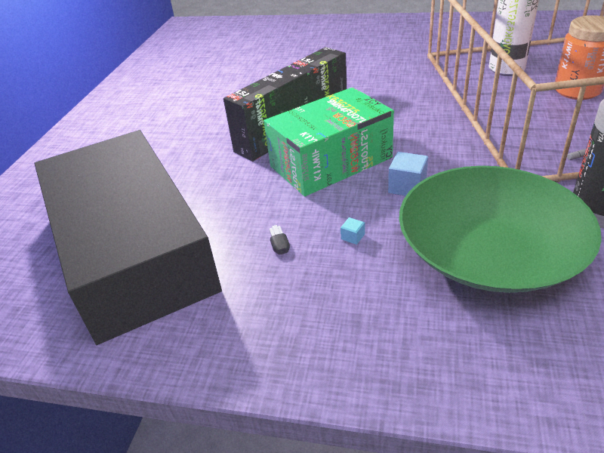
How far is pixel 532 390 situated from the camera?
15.82 inches

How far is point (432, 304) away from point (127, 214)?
291 mm

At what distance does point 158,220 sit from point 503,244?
328 mm

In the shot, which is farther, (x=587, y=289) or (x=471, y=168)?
(x=471, y=168)

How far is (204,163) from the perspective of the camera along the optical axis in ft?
2.245

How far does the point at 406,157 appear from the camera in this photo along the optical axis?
23.35 inches

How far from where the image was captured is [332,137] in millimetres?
587

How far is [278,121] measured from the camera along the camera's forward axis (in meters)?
0.616

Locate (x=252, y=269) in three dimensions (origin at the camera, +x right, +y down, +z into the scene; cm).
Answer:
(-4.9, 4.3, 52.7)

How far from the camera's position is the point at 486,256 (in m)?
0.509

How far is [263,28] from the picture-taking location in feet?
3.420

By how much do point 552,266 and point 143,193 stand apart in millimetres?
389

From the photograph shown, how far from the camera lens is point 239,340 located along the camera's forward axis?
0.462 meters

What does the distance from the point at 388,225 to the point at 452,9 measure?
362 millimetres

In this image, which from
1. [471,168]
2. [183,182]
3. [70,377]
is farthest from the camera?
[183,182]

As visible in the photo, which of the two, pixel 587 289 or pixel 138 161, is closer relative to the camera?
pixel 587 289

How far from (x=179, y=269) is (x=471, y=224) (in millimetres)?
294

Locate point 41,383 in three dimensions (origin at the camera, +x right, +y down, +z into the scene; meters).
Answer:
(-0.217, 0.131, 0.445)

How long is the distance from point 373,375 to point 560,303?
0.180 m

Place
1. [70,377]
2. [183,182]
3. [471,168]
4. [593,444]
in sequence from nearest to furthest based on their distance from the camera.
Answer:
[593,444]
[70,377]
[471,168]
[183,182]

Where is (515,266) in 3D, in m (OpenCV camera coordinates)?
(0.198, 0.037, 0.495)

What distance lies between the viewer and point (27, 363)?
0.462 m
